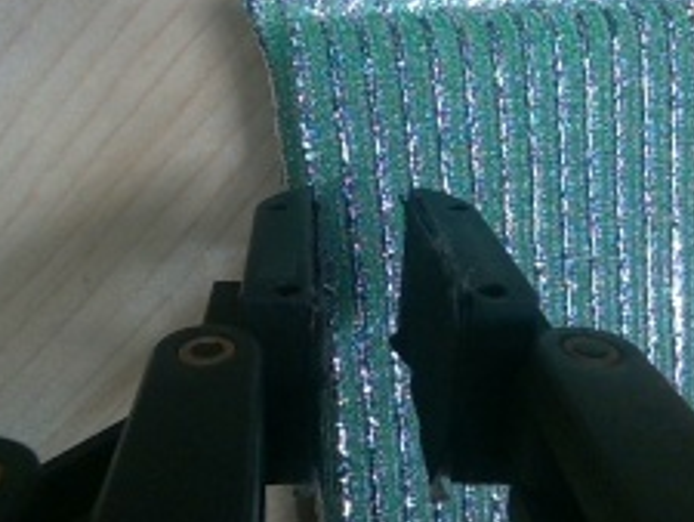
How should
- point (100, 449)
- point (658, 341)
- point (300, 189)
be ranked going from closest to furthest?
point (100, 449), point (300, 189), point (658, 341)

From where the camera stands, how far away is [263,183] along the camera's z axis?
0.12m

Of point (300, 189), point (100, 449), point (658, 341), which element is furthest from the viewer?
point (658, 341)

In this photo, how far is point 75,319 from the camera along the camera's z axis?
12.2cm

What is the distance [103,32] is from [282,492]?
9.2 centimetres

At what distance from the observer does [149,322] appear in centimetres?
12.6

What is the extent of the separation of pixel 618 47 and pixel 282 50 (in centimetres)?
6.3

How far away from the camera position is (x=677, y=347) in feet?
0.48

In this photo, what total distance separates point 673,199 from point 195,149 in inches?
3.73

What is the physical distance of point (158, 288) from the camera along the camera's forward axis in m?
0.12

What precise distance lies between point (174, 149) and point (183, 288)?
26 millimetres

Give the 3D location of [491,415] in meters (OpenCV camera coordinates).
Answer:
(0.017, 0.018, 0.080)

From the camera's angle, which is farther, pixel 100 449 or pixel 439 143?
pixel 439 143

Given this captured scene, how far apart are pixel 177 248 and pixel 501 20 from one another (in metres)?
0.07

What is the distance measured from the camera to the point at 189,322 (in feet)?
0.42

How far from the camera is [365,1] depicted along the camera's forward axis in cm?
11.1

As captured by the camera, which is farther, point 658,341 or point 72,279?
point 658,341

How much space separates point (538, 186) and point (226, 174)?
59 mm

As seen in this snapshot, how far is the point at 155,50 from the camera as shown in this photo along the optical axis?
0.387ft

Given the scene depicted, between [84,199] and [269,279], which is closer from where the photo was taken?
[269,279]

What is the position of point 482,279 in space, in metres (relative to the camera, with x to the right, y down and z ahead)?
(0.016, 0.002, 0.081)

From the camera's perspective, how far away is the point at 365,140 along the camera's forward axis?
0.11 metres

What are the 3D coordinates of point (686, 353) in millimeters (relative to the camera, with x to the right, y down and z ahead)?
(71, 19, 147)
